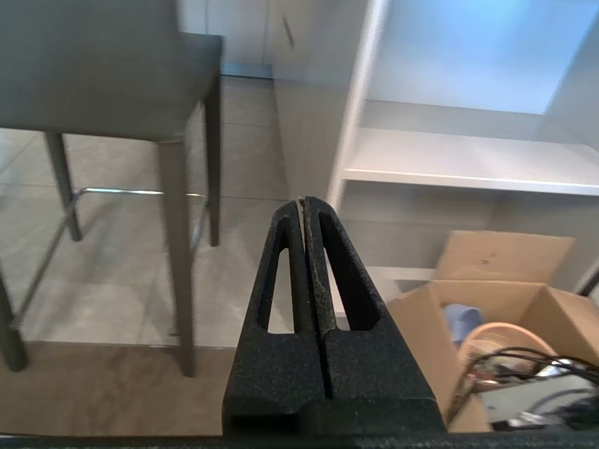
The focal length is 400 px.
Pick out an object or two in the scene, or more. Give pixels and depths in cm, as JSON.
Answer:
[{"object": "cardboard box", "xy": [500, 292], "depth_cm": 88.1}, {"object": "grey stool", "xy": [32, 62], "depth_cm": 45.6}]

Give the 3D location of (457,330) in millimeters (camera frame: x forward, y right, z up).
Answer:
(819, 314, -211)

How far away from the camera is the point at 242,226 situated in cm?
127.6

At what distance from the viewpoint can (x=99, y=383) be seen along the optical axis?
31.47 inches

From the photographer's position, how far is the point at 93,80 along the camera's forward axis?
475 mm

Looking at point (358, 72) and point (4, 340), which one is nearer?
point (358, 72)

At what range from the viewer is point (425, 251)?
3.624 ft

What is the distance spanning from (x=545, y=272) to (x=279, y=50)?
1518mm

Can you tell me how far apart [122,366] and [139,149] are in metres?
1.014

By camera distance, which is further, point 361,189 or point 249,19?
point 249,19

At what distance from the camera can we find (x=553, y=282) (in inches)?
37.87

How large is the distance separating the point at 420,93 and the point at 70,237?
3.380ft

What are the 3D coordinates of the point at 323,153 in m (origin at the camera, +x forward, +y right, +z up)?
(0.754, 0.043, 0.134)

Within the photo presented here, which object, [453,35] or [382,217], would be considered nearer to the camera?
[453,35]

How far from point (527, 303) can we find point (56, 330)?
1.063 metres

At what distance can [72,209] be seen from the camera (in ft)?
3.410

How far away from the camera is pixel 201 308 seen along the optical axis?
992 mm

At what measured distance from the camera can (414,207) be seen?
119.8cm
